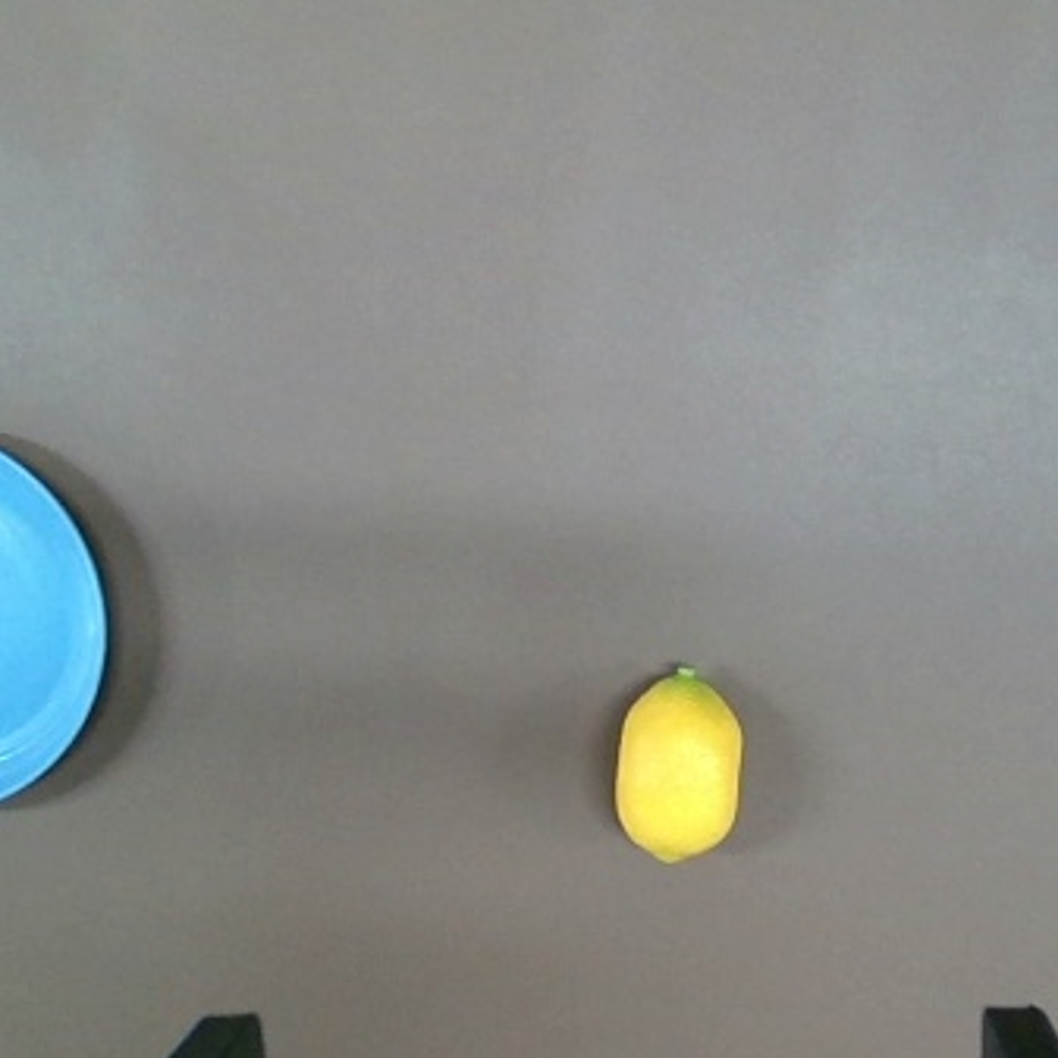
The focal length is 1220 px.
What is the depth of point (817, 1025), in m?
0.63
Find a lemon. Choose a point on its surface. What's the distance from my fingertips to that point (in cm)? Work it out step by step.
Where the fingertips would meet: at (628, 1028), depth ≈ 16.4 cm
Lemon: at (682, 736), depth ≈ 56.1 cm
Forward = object depth − fingertip depth = 56.1 − 16.4 = 39.7 cm
Right of the fingertips ≈ -0.1 cm
Down from the fingertips ≈ 1.0 cm
Distance = √(forward² + right² + down²) = √(39.7² + (-0.1)² + 1.0²) = 39.7 cm
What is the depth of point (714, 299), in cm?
59.2
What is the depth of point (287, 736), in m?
0.63
